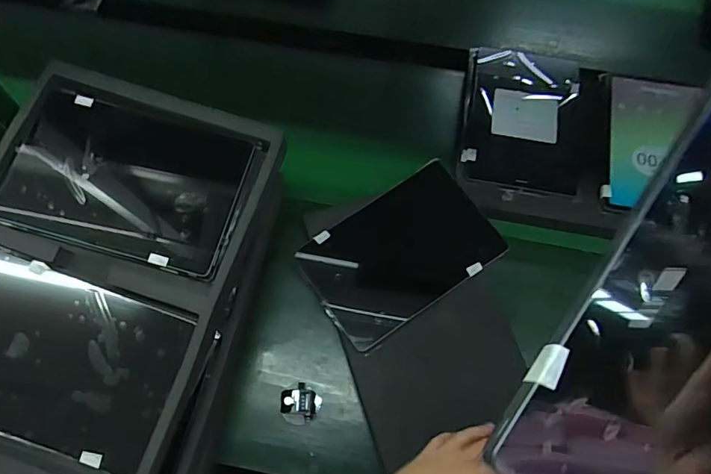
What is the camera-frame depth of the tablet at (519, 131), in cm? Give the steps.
Edges: (517, 50), (517, 189)
Physical span across the view ≈ 22.5 cm
Span in pixels = 189 - 50 = 139 px
Focal length ≈ 450 px
Distance from the camera = focal length · physical span / span in pixels = 450 · 22.5 / 139 = 72.8 cm
